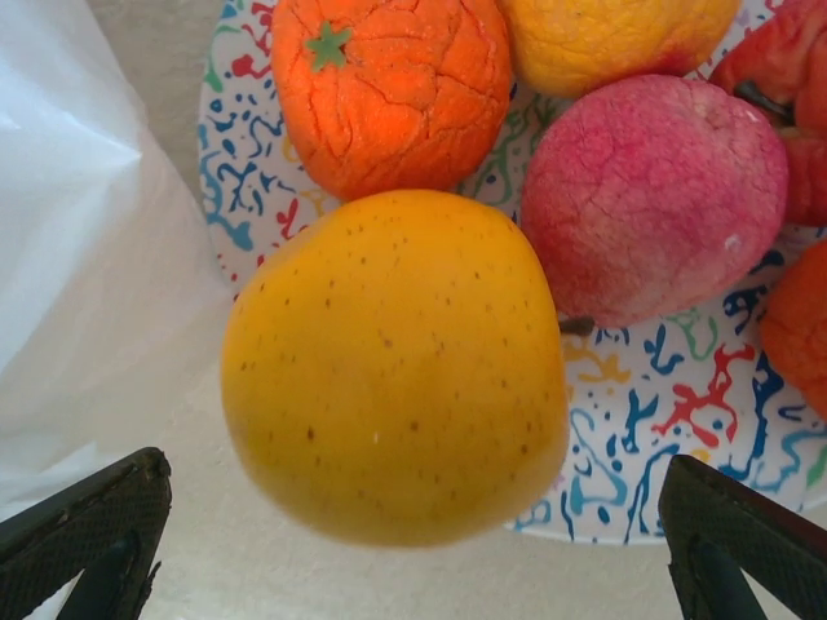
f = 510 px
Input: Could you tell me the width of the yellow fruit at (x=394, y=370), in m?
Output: I'd estimate 0.063 m.
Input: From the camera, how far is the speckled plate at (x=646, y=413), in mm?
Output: Roughly 152 mm.
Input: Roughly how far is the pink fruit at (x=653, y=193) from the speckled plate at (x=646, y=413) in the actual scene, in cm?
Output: About 7.8 cm apart.
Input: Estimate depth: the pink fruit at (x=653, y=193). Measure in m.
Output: Roughly 0.102 m from the viewpoint.
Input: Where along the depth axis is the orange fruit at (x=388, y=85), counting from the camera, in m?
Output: Roughly 0.111 m.
